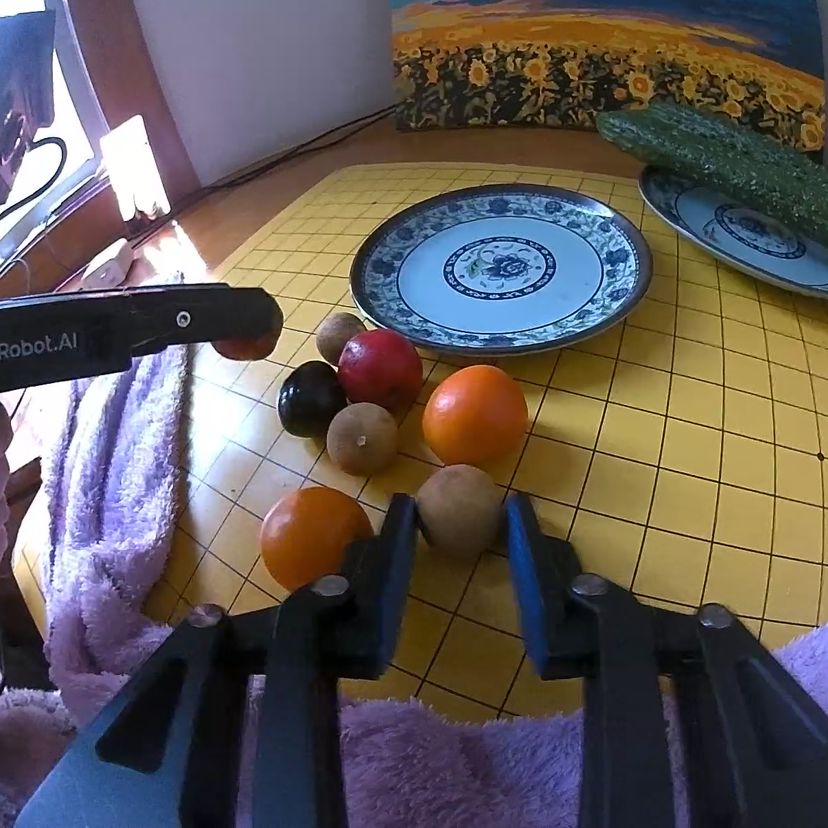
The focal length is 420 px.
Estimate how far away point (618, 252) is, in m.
0.197
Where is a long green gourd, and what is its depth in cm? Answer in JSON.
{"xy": [700, 147], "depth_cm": 19.8}
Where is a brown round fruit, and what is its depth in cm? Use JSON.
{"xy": [360, 442], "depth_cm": 13.1}
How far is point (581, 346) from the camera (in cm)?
17.1
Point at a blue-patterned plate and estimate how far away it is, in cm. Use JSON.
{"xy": [513, 268], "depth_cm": 20.4}
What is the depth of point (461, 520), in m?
0.109
